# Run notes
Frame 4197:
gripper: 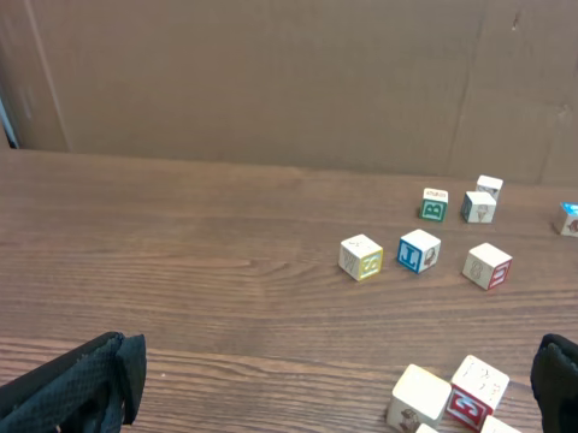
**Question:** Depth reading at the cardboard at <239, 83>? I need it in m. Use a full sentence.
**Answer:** The cardboard at <239, 83> appears at a camera distance of 0.598 meters.

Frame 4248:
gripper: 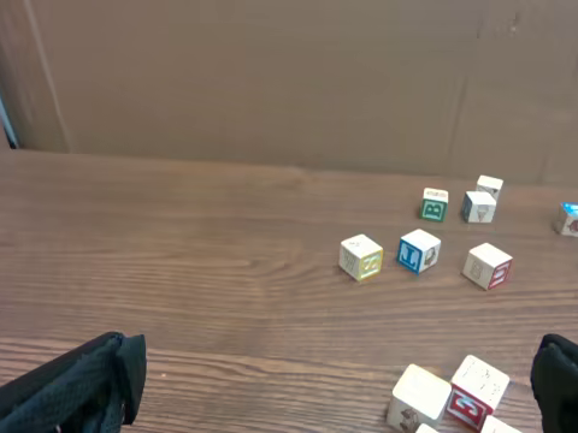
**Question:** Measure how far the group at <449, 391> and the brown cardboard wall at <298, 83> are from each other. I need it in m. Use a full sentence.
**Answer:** The straight-line distance between the group at <449, 391> and the brown cardboard wall at <298, 83> is 0.467 meters.

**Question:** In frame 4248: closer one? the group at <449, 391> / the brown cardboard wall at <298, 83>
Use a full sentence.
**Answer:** Of the group at <449, 391> and the brown cardboard wall at <298, 83>, the one in front from the camera's view is the group.

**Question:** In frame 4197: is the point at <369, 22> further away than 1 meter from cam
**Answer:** Nope

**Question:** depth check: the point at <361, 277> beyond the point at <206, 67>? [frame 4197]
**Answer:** Nope

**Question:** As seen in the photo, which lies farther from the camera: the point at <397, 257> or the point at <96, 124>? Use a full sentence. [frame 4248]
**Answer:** For the point at <397, 257> versus the point at <96, 124>, the deeper object is the point at <96, 124>.

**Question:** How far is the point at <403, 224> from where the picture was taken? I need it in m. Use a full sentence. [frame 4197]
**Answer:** The camera is separated from the point at <403, 224> by 0.472 meters.

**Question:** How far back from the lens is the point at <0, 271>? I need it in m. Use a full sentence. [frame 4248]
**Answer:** Relative to the camera, the point at <0, 271> sits at a depth of 0.400 meters.

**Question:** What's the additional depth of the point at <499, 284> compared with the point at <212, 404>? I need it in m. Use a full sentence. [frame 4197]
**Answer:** The camera's distance to the point at <499, 284> is greater than its distance to the point at <212, 404> by 0.102 meters.

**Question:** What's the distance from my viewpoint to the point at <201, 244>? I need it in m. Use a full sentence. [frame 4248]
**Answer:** Measured from the camera, the point at <201, 244> is 0.435 meters away.

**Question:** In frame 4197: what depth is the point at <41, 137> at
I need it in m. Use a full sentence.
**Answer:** The camera sees the point at <41, 137> at a depth of 0.724 meters.

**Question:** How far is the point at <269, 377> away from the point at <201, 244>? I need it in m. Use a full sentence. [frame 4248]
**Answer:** The distance from the point at <269, 377> to the point at <201, 244> is 0.190 meters.

